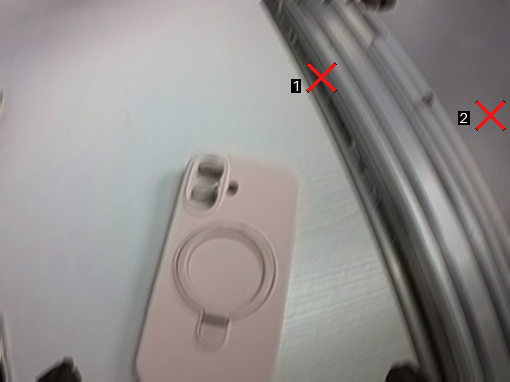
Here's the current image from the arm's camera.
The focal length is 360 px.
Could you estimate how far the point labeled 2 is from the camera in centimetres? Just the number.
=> 31.3
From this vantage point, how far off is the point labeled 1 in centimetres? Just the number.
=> 29.8
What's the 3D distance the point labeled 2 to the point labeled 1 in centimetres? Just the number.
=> 18.6
